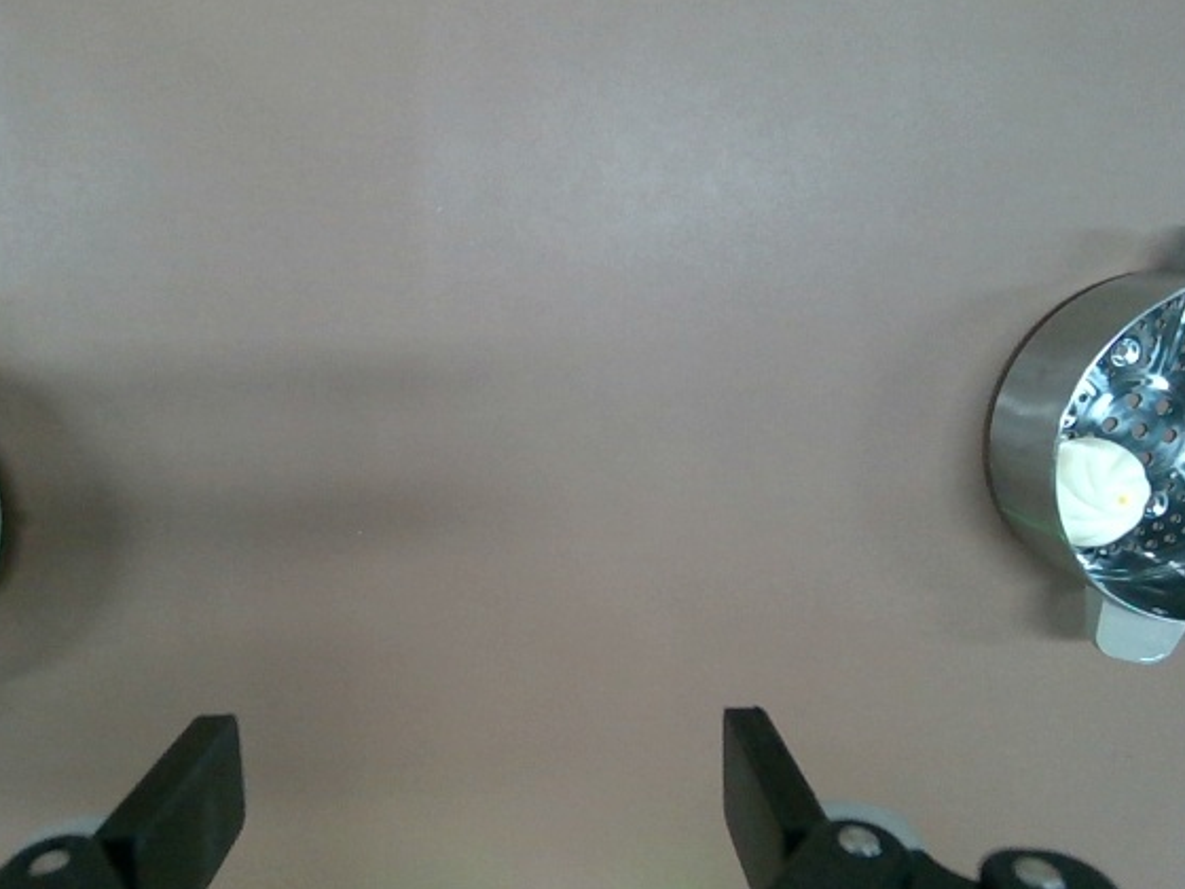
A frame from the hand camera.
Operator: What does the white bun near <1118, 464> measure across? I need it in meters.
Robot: approx. 0.070 meters
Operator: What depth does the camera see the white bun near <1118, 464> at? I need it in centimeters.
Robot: approx. 57.4 centimeters
